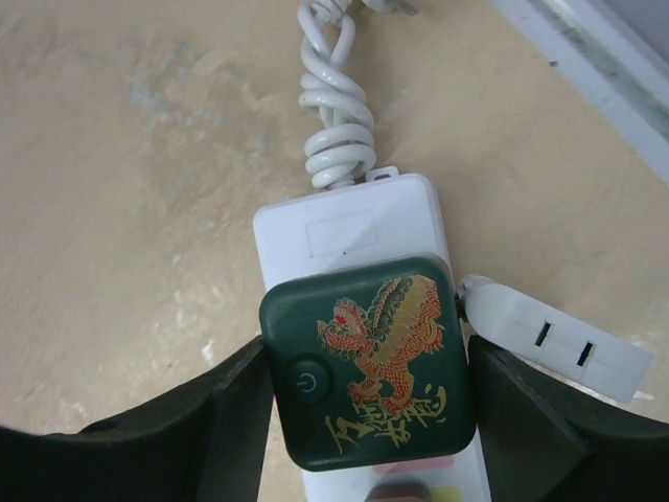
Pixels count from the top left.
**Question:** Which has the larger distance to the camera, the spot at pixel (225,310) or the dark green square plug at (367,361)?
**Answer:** The spot at pixel (225,310)

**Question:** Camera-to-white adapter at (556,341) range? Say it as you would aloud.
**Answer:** One hundred twenty millimetres

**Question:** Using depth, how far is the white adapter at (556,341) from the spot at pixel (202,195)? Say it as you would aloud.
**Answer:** One hundred eighty-five millimetres

